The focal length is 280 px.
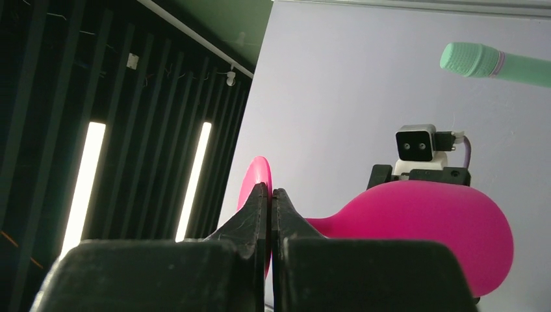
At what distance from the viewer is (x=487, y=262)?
0.163 metres

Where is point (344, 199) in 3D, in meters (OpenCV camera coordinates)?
(0.202, 0.128, 0.846)

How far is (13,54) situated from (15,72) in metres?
0.082

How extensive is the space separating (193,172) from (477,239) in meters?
2.410

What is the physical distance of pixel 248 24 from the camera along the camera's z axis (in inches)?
74.60

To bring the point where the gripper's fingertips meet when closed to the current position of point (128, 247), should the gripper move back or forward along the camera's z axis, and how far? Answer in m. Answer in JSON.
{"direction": "back", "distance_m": 0.116}

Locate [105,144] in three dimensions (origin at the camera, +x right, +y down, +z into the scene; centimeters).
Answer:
(-104.2, -7.4, 169.2)

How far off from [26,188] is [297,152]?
1452 millimetres

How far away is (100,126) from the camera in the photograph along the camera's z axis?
1.602m

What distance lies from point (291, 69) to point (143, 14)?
1.264 m

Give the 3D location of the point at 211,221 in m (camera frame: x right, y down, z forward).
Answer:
(-0.672, 0.667, 2.871)

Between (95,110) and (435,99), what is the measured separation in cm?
174.2

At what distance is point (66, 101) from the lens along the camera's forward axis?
4.965 ft

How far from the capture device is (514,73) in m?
0.374

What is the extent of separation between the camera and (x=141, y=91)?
1.816 meters

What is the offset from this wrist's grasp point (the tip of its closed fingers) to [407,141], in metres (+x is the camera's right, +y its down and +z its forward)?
(0.162, -0.036, 0.191)

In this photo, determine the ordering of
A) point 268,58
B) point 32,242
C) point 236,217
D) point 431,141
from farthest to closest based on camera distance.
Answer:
point 32,242 > point 268,58 > point 431,141 > point 236,217

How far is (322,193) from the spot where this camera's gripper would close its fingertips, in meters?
0.741

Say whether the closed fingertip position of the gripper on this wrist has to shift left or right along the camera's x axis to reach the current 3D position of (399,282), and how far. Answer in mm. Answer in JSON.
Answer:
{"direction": "right", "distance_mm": 17}

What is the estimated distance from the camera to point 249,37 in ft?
6.811

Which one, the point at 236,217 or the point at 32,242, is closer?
the point at 236,217

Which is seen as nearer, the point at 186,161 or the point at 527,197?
the point at 527,197

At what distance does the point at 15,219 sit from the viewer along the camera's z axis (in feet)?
4.748

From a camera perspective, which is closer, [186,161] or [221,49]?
[221,49]

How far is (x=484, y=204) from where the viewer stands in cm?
17.3

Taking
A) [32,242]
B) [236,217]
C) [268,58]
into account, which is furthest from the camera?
[32,242]

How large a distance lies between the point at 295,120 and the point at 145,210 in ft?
5.505
